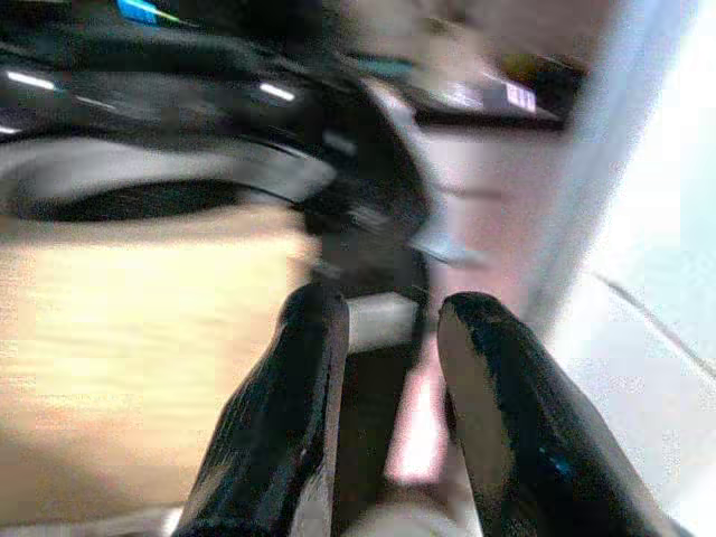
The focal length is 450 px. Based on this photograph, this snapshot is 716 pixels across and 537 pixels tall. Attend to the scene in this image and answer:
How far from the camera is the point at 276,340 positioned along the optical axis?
7.6 centimetres

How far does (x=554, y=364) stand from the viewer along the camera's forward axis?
0.237 feet

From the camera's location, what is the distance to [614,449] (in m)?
0.062

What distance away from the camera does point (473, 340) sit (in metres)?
0.079

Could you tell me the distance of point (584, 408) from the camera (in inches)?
2.54

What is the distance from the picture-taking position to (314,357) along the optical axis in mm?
70
